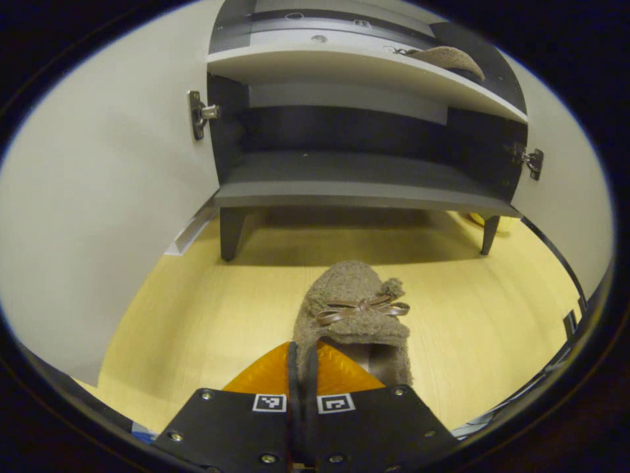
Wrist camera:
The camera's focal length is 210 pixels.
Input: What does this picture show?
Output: A gripper is positioned at a fuzzy brown slipper with a bow, in front of an open cabinet with dark grey shelving on a pale wood-look surface.
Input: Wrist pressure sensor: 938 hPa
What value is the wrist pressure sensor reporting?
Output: The wrist pressure sensor reports 938 hPa.
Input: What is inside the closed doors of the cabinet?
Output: The cabinet doors are open, not closed.
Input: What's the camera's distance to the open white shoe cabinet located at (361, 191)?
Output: ~228 millimetres
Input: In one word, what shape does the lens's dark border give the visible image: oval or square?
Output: Oval
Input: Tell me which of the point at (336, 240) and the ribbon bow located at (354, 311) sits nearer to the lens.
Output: The ribbon bow located at (354, 311)
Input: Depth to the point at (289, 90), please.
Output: ~341 millimetres
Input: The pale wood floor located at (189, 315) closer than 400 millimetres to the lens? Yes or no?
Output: Yes
